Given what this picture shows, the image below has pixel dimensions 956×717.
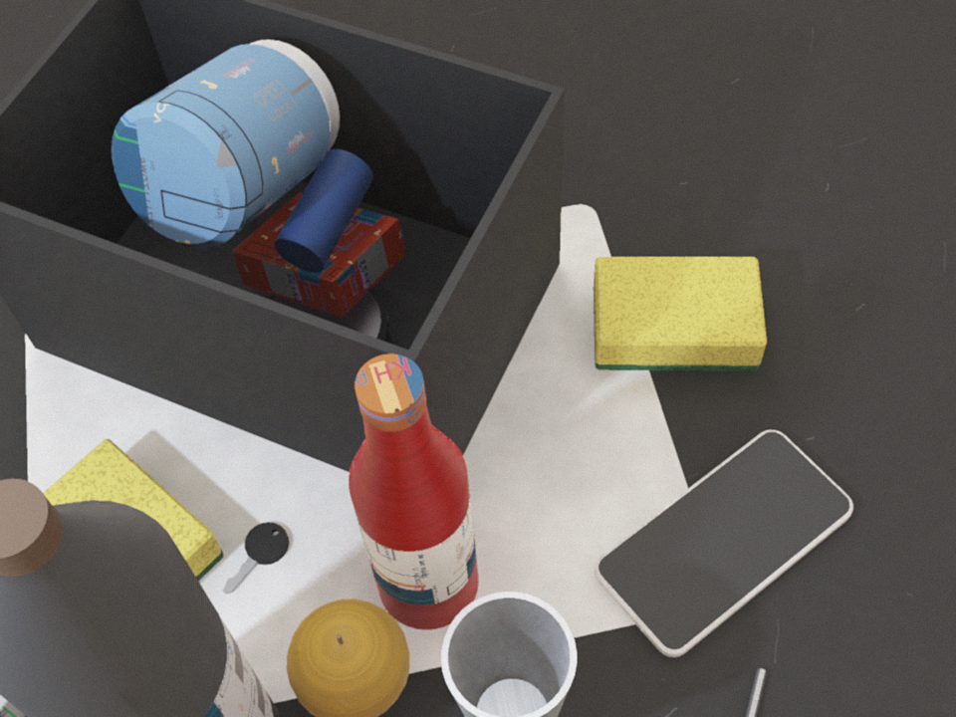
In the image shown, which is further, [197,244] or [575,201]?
[575,201]

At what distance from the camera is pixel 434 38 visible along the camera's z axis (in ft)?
3.21

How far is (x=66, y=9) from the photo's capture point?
101.4cm

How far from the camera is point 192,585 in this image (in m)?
0.51

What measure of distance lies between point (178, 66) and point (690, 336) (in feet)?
1.28

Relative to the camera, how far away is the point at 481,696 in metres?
0.70

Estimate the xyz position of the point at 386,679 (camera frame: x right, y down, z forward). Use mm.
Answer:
(-48, 170, 661)

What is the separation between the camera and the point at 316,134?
0.74 metres

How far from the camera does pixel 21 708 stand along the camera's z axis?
1.583 ft

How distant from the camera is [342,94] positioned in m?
0.80

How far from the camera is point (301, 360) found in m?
0.68

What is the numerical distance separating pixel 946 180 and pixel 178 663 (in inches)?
25.34

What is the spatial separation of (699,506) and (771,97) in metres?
0.35

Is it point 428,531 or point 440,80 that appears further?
point 440,80

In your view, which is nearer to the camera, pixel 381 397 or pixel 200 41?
pixel 381 397

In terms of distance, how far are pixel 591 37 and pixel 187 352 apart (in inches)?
16.97

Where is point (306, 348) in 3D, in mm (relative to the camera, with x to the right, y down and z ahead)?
(-91, -6, 661)
